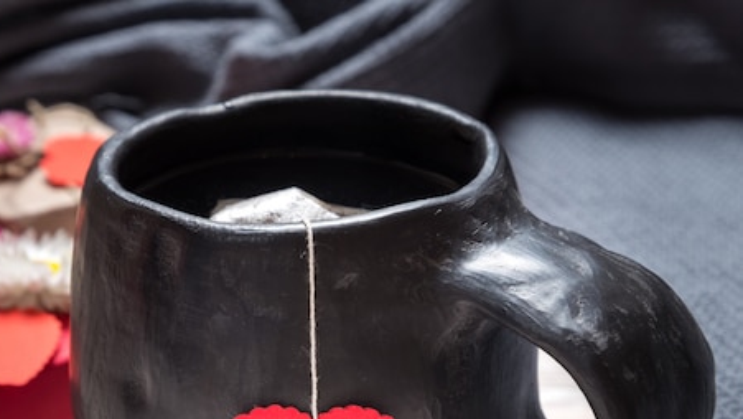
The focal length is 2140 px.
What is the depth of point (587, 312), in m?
0.419
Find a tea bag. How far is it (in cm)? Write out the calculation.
Location: (279, 208)
Endpoints: (213, 210), (359, 208)
Size in pixels = √((359 - 213)² + (210 - 208)²) = 146 px
Actual size ≈ 3.2 cm
Depth = focal length × actual size / size in pixels = 2140 × 3.2 / 146 = 46.9 cm
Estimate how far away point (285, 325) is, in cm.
43.0
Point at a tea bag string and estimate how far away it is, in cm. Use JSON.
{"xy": [312, 319], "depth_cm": 42.9}
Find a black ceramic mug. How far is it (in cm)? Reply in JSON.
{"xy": [363, 363], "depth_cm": 43.2}
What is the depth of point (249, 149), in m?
0.500
